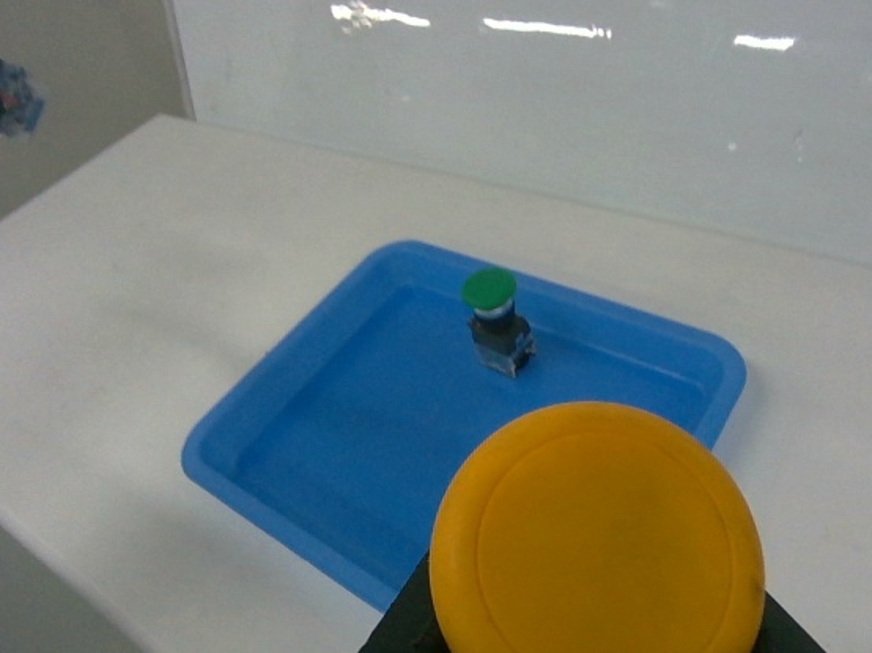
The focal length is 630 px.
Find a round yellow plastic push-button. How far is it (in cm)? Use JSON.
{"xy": [595, 557], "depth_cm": 7.0}
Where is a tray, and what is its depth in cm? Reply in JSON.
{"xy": [337, 444], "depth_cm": 45.6}
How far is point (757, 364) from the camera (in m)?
0.438
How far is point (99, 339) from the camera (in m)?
0.592
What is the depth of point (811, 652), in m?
0.069
